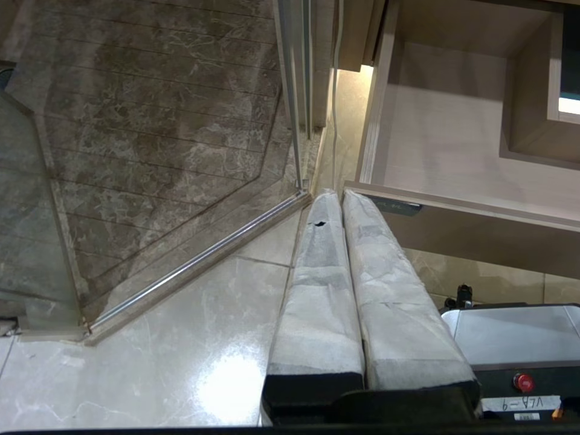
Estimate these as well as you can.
Operator: Depth of point <149, 150> from the viewer? (in metres) Roughly is fine.
Robot: 0.99 m
Operator: Of point <178, 110> and point <498, 391>, which sits deeper in the scene?
Robot: point <178, 110>
Operator: Estimate depth: point <228, 139>. (in metres) Roughly is fine.
Robot: 1.00 m
Operator: depth from camera for point <77, 80>
(in metres) Roughly is fine.
Robot: 1.06 m
Operator: Give me the range from the camera to point <176, 230>. (in metres) Roughly is fine.
Robot: 0.93 m
Operator: Depth reading at point <202, 151>? (in metres) Roughly is fine.
Robot: 0.99 m
